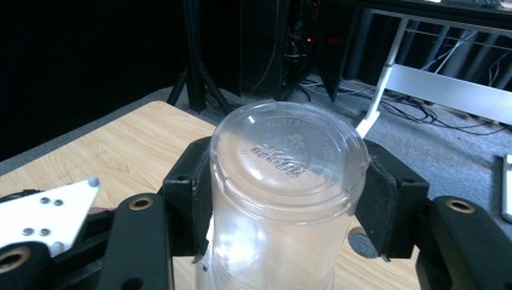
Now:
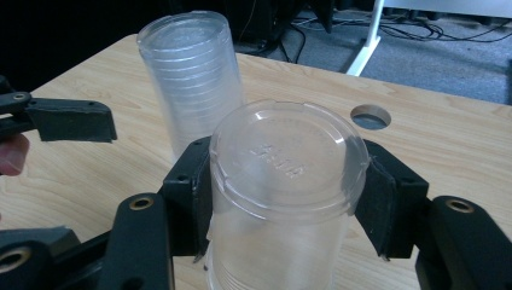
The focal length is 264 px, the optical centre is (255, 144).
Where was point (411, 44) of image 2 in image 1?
[407, 123]
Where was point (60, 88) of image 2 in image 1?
[83, 151]
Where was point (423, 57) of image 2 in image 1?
[417, 138]
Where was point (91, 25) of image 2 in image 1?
[114, 64]
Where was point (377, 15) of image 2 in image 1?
[378, 94]
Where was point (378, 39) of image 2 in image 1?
[377, 113]
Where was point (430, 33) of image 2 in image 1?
[425, 116]
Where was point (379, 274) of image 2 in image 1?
out of view
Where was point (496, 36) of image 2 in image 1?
[484, 131]
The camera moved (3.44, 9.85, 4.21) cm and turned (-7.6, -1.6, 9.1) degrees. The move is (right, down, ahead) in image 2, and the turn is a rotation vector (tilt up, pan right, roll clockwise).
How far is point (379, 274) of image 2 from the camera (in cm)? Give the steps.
In image 1: out of view, so can't triangulate
Estimated depth ~ 21.6 cm
